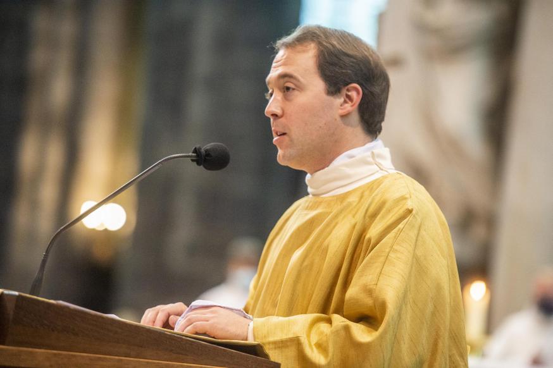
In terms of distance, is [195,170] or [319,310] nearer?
[319,310]

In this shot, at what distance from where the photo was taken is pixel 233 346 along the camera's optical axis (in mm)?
4070

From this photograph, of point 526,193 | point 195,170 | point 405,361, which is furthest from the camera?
point 195,170

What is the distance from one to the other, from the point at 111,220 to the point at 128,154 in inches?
90.1

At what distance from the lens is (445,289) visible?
4578 millimetres

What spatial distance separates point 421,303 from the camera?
4.47 m

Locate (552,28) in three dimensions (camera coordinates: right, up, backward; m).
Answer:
(2.41, 1.36, -12.97)

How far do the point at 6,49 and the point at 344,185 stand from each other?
74.2 feet

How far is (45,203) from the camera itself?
25.2 meters

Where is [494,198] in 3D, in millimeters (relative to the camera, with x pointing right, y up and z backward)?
(2038, -139, -13867)

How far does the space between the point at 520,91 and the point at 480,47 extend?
0.93m

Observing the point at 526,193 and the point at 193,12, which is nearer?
the point at 526,193

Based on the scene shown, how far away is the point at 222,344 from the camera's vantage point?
4008 mm

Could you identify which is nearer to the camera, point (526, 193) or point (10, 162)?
point (526, 193)

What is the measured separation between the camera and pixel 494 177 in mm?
13891

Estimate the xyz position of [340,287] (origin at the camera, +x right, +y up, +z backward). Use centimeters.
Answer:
(20, -33, -466)

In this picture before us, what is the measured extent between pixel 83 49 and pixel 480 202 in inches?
515

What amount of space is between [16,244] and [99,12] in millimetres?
4244

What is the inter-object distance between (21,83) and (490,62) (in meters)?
14.2

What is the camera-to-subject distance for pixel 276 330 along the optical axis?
4285mm

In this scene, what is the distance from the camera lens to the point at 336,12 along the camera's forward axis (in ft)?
74.1

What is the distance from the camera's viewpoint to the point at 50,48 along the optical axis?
26297mm

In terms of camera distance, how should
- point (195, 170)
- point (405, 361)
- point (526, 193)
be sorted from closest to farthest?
point (405, 361) < point (526, 193) < point (195, 170)
